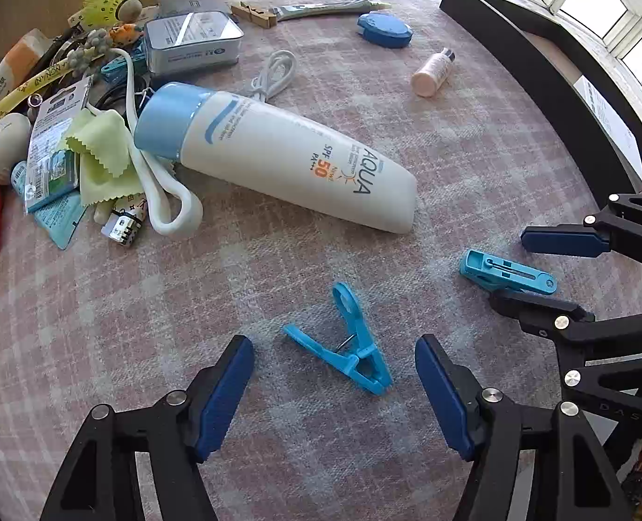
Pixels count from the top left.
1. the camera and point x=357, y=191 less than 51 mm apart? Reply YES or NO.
NO
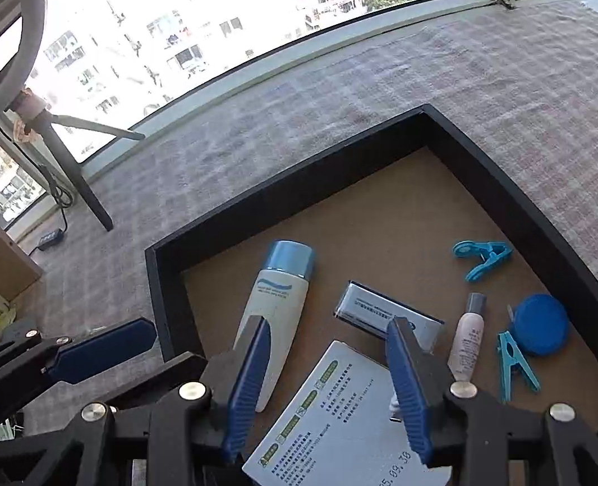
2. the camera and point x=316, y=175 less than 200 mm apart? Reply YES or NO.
NO
